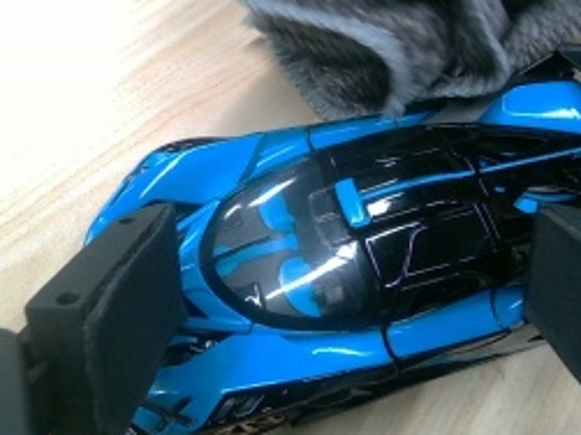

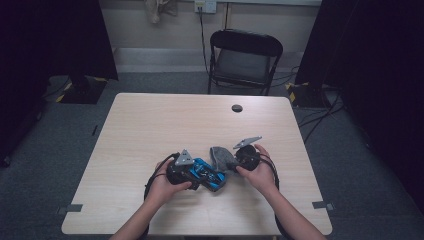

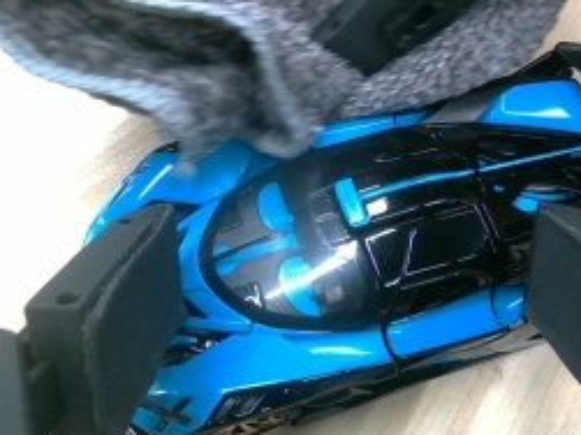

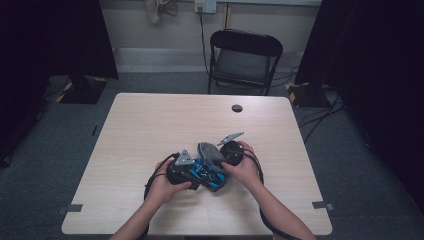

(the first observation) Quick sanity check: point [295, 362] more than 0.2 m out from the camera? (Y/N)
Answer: N
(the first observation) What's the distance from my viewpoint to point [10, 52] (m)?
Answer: 0.170 m
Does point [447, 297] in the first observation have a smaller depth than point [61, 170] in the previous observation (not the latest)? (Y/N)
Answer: Y
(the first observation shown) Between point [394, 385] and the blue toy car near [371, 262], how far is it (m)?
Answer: 0.029 m
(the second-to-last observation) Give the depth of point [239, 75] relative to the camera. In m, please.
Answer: 0.110 m
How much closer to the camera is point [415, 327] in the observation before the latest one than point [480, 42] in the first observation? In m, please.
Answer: 0.022 m
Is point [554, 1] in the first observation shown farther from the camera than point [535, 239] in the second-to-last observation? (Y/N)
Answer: Y
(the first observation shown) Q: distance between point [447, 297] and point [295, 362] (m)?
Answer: 0.033 m
